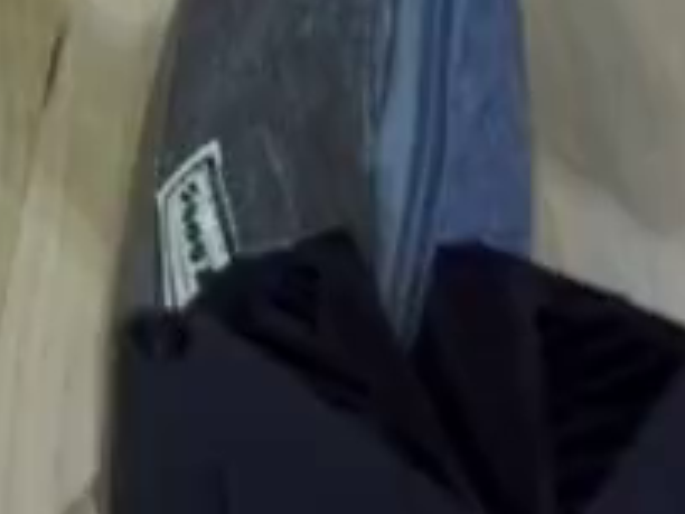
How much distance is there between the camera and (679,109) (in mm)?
382

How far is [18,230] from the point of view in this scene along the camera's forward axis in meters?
0.277

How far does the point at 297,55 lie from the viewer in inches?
8.62

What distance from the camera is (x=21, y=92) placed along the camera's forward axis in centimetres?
30.3

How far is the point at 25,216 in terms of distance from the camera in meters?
0.281

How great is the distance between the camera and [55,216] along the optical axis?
0.930ft

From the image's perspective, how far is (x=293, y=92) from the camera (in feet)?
0.712

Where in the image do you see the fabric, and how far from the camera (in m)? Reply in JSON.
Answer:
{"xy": [320, 92], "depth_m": 0.213}

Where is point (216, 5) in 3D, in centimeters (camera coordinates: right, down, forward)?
(-2.5, -5.1, 24.4)

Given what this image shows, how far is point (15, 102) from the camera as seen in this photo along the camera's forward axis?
300 millimetres
